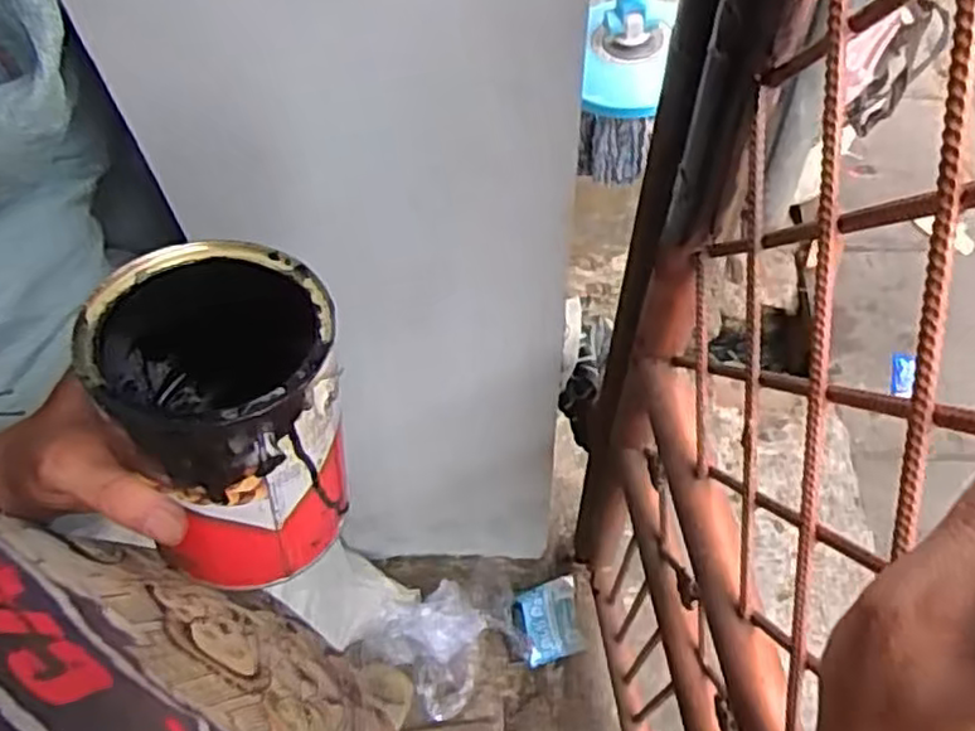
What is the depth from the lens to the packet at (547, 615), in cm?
142.6
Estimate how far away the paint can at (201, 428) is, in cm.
37.0
